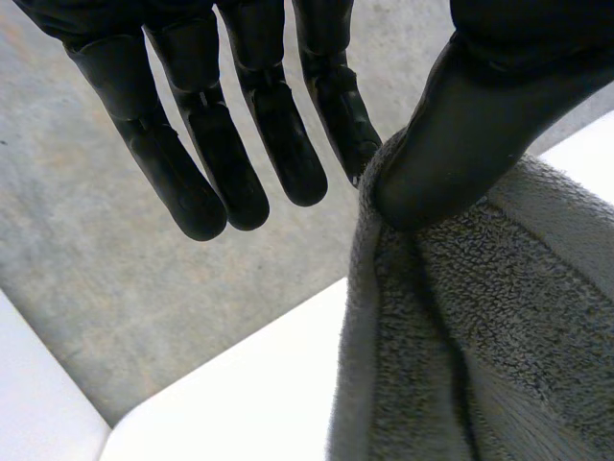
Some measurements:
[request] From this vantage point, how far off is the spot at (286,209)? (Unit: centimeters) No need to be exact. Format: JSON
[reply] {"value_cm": 68}
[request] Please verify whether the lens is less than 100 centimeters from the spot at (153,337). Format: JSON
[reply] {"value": true}
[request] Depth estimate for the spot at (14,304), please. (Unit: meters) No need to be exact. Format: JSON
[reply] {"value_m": 0.59}
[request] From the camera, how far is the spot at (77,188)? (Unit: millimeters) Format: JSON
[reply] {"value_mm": 590}
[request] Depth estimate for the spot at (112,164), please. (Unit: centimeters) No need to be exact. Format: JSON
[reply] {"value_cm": 60}
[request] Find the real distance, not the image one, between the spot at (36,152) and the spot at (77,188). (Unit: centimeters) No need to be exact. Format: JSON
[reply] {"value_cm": 8}
